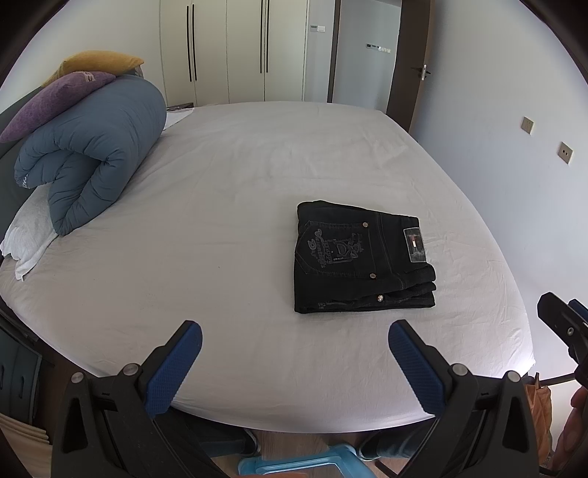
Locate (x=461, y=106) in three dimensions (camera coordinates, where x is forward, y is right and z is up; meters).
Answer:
(1.455, 1.599, 1.311)

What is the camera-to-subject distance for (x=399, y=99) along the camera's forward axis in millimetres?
2408

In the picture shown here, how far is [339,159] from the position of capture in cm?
72.8

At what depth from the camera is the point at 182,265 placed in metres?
0.405

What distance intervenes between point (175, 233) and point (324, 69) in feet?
10.213

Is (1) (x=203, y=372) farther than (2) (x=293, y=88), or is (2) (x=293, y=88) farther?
(2) (x=293, y=88)

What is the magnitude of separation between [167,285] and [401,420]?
45.6 cm

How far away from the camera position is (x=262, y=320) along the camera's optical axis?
33.5 cm

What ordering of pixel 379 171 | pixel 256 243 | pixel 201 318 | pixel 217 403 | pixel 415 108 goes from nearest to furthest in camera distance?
pixel 217 403
pixel 201 318
pixel 256 243
pixel 379 171
pixel 415 108

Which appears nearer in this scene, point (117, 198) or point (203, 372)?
point (203, 372)

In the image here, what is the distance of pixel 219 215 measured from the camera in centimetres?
50.8

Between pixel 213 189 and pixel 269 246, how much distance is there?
26.2 centimetres

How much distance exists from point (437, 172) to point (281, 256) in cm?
68.5

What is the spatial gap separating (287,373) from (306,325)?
8.1 cm

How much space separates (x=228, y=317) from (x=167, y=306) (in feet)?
0.386

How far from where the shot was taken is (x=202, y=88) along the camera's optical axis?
223.2 centimetres

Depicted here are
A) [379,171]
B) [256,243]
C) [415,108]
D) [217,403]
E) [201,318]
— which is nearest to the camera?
[217,403]

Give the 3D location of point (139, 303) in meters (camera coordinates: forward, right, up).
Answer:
(0.338, -0.288, -0.115)

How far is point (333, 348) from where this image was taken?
0.302 m

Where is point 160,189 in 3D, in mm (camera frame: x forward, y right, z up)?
(585, -397, 154)

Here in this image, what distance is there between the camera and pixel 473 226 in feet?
1.636

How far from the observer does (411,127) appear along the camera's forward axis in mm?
2340
